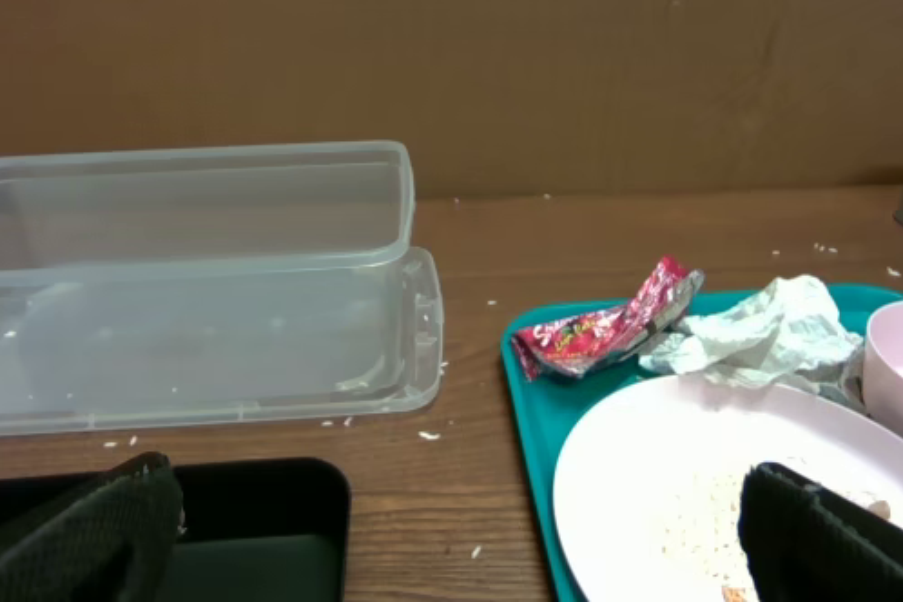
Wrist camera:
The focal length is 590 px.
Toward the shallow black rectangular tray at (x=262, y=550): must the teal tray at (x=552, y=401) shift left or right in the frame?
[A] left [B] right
A
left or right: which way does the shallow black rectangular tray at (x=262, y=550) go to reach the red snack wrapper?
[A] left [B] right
B
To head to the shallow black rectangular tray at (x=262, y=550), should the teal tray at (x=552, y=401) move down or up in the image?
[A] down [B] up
A
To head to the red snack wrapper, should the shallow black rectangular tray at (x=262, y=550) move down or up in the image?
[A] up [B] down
A
